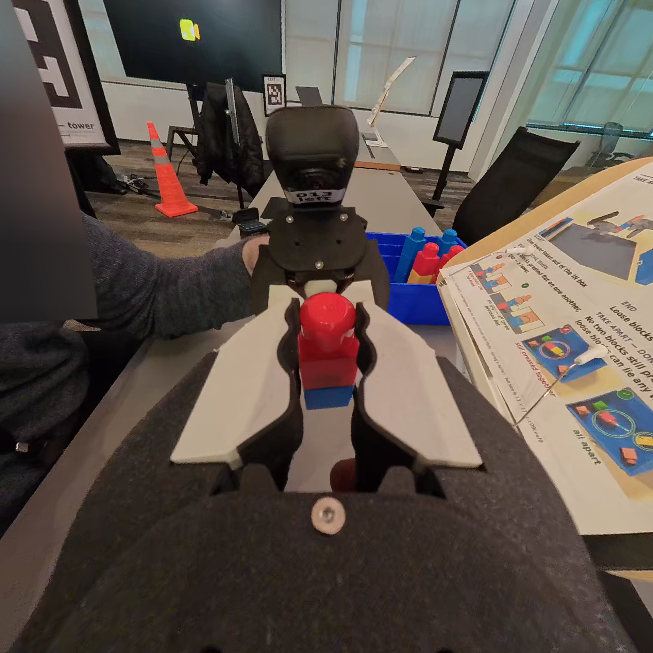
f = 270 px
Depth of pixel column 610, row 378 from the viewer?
7.3 in
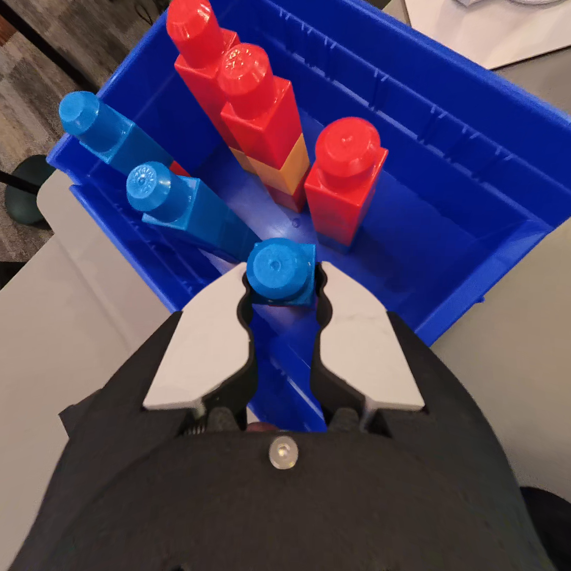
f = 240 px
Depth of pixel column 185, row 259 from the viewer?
8.2 in
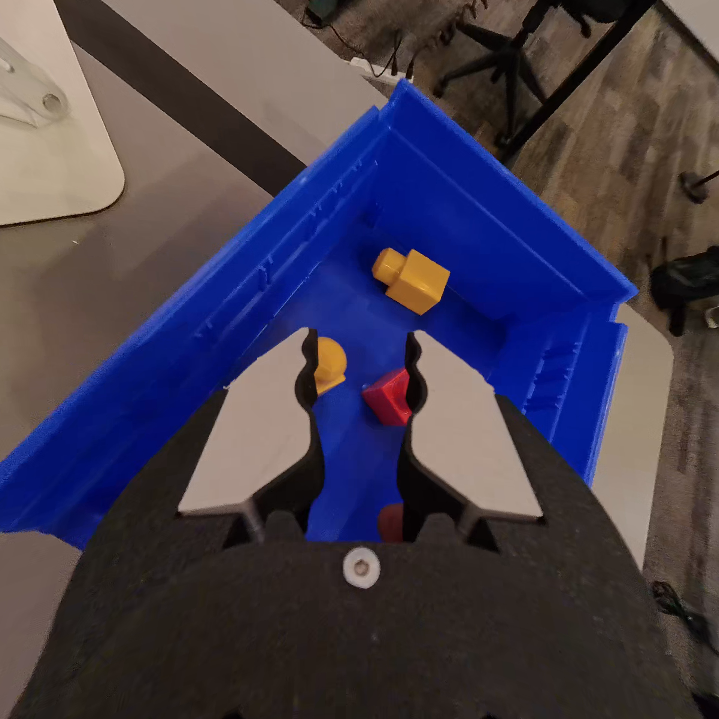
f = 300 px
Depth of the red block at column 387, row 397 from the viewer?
8.1 in
